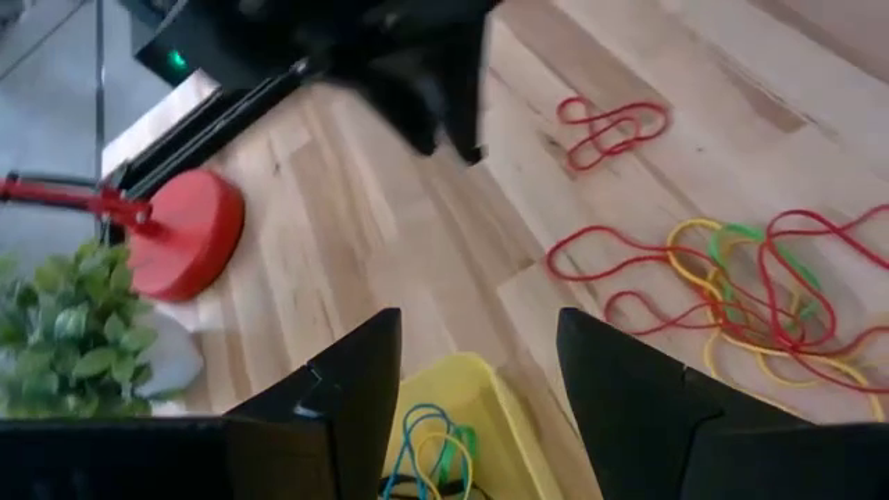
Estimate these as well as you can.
1. Pushing the plant at <75, 340> from its right side in the image, would it travel toward the middle or the edge of the photo?
The edge
2. If x were measured rightward from the left edge, which of the plant at <75, 340> and the image centre would have the higher x, the object or the centre?
The centre
